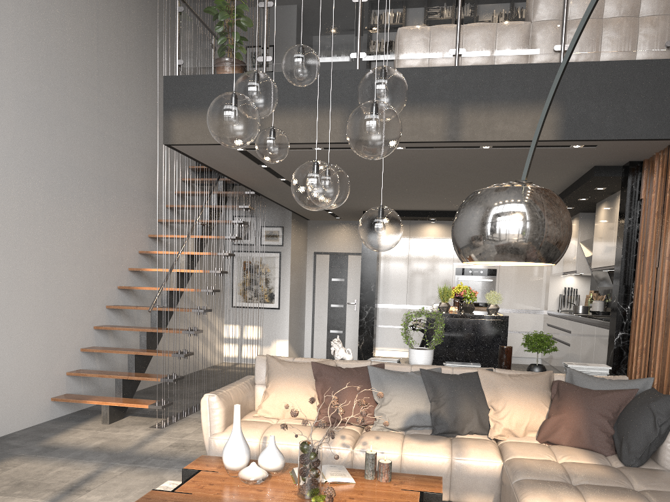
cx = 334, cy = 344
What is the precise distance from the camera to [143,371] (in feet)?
20.3

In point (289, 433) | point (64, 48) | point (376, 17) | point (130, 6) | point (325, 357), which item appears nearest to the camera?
point (289, 433)

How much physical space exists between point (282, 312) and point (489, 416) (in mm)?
6225

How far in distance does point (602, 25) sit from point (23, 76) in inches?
193

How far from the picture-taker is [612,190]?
6197 millimetres

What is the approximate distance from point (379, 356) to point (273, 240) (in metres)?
2.69

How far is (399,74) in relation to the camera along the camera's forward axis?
2622mm

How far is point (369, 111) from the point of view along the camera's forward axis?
2.33 metres

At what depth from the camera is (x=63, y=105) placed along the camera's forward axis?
18.4ft

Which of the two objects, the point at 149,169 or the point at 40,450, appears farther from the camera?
the point at 149,169

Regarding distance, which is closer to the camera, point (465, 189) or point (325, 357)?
point (465, 189)

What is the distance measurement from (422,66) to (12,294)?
4083mm

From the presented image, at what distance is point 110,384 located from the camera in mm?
6690

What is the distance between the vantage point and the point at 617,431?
3.72 meters

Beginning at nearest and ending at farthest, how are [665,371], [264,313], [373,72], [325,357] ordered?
[373,72]
[665,371]
[264,313]
[325,357]

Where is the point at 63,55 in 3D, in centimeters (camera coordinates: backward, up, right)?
(-559, 282, -265)

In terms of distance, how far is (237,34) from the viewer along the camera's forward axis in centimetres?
508

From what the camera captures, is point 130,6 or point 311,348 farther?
point 311,348

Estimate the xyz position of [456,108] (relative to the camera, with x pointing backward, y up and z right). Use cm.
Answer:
(-473, 195, 100)

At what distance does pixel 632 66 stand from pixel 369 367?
10.2 ft

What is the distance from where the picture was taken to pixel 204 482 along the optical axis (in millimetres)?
3030

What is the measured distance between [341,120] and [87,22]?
314 cm

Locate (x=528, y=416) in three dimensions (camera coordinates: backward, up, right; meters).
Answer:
(-4.06, -0.51, 1.37)
